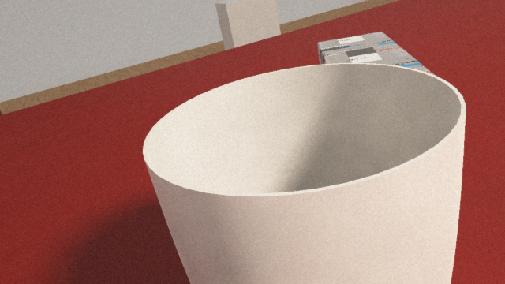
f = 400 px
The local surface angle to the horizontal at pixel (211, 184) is 88 degrees.
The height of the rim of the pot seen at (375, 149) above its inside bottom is 0.083 metres.
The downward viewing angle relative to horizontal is 25 degrees.
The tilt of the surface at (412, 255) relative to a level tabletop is 88 degrees.
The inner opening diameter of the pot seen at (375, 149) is 0.100 metres.
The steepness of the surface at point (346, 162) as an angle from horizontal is 87 degrees.
